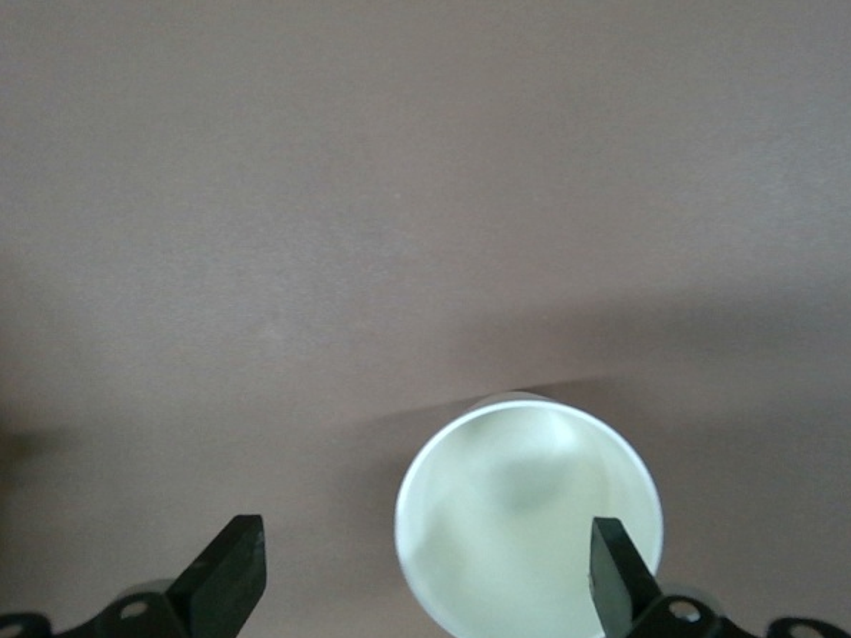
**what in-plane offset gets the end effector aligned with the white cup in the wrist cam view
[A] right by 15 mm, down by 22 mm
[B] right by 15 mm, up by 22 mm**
A

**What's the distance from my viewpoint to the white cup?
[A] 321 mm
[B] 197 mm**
B

